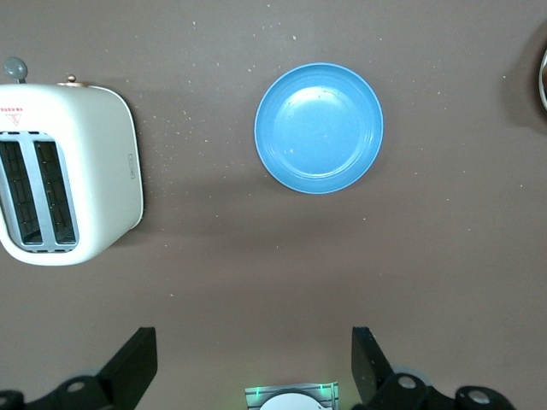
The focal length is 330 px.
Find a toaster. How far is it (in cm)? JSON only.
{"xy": [71, 184], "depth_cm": 38.8}
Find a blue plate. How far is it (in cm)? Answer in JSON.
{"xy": [320, 120], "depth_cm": 52.2}
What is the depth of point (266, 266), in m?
0.61
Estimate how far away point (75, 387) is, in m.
0.10
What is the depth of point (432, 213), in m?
0.58
